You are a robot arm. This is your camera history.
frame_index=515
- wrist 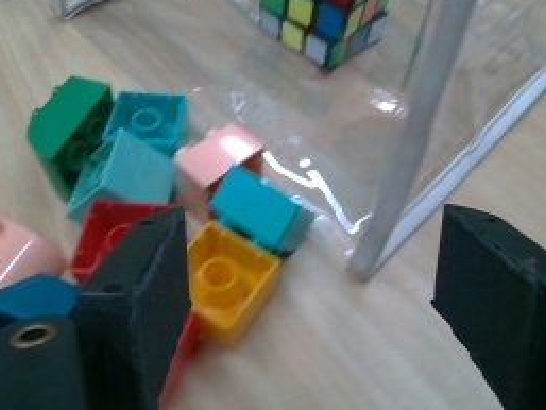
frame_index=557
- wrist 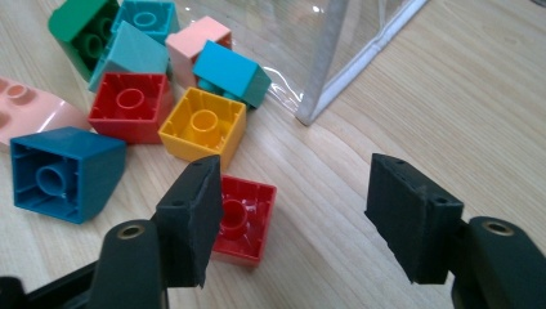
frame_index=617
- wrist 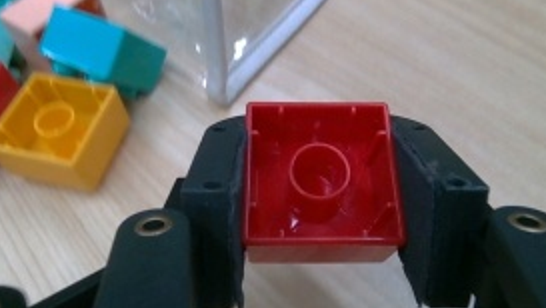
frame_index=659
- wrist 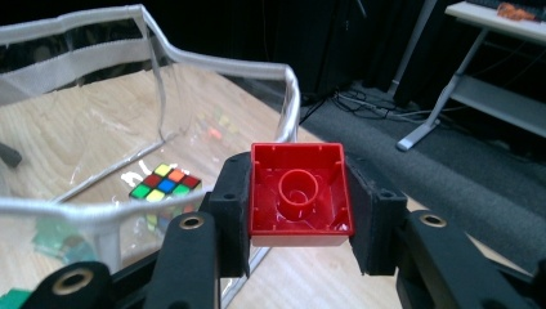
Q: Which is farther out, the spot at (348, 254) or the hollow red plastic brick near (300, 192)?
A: The spot at (348, 254)
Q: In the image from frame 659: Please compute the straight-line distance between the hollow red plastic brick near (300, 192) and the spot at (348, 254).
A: 0.277m
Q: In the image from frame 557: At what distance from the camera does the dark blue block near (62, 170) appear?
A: 0.117m
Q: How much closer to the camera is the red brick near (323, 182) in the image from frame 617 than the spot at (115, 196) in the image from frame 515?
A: 0.081m
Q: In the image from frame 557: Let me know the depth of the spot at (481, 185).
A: 0.156m
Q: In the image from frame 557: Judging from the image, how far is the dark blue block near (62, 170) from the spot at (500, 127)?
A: 0.243m
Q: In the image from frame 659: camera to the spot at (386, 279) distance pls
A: 0.324m
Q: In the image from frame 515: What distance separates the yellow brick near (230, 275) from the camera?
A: 0.171m
